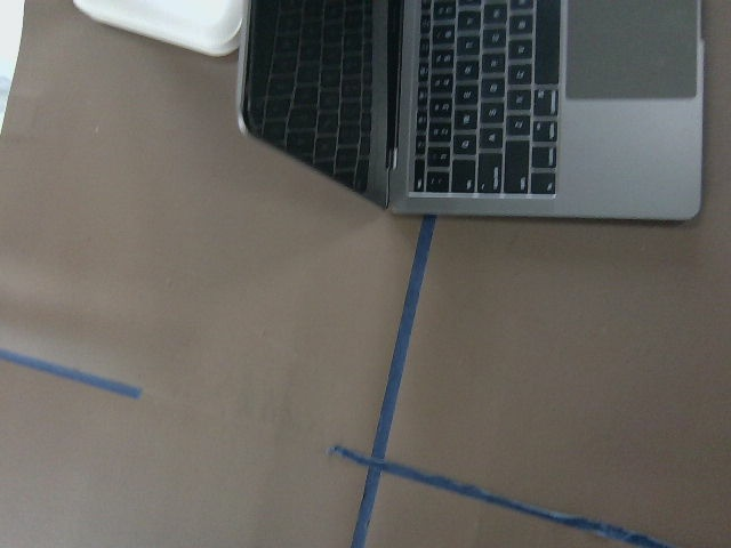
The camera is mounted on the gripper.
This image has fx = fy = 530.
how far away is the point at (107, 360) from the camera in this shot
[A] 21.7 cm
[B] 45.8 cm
B
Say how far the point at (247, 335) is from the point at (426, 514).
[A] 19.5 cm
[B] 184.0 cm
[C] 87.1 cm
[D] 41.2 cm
A
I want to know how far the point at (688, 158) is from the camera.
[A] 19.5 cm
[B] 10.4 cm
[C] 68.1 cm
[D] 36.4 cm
D
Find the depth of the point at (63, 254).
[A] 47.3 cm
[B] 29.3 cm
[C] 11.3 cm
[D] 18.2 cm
A
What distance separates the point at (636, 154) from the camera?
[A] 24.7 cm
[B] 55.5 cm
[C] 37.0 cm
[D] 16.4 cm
C
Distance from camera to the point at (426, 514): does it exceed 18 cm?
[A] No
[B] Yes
B
